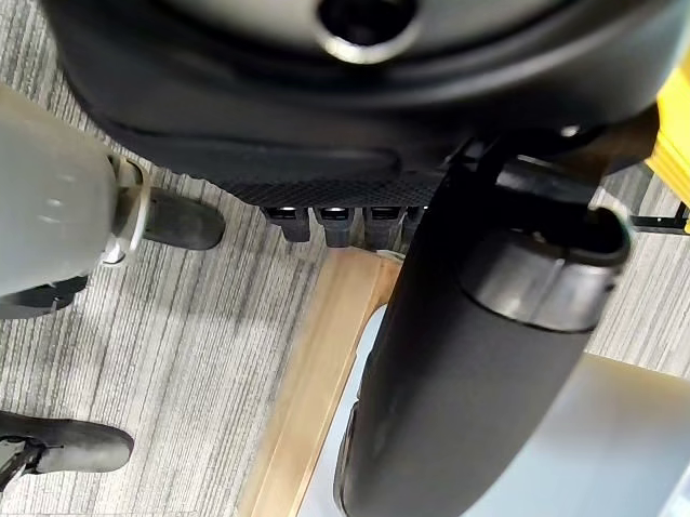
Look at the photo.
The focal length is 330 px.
Work out whether the spot at pixel x=154, y=283 or the spot at pixel x=410, y=384 is the more distant one.
Answer: the spot at pixel x=154, y=283
Does the spot at pixel x=78, y=341 lie beyond 0.9 metres of the camera? Write 1 for yes and 0 for no.
Answer: 0
Estimate the camera's range to the spot at pixel x=387, y=461.
Answer: 0.079 metres
Report the depth value at the spot at pixel x=176, y=224.
Answer: 0.449 metres
